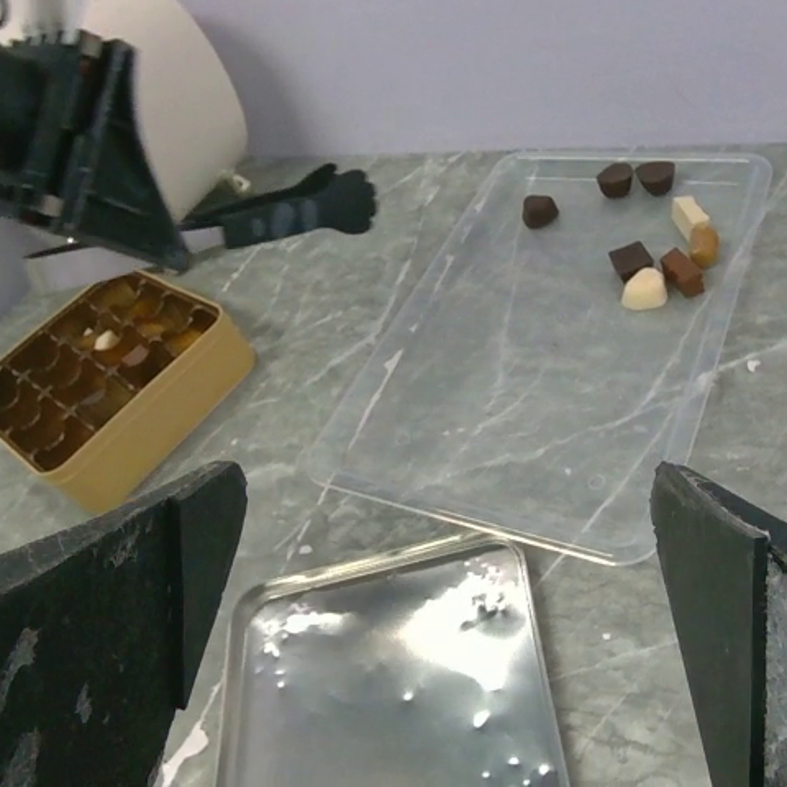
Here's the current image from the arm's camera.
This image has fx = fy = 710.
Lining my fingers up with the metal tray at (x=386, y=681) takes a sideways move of 0.043 m left.
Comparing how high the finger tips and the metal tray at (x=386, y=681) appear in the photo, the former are higher.
